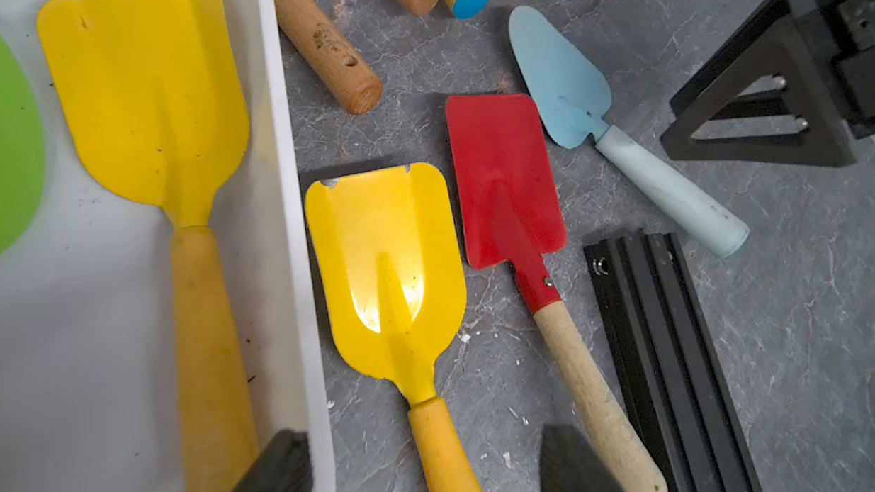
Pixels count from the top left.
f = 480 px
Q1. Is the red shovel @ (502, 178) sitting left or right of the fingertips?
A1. right

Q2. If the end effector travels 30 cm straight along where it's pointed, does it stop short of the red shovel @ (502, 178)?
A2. No

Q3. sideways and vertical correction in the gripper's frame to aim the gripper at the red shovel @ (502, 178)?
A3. Right: 4.8 cm, then down: 3.1 cm

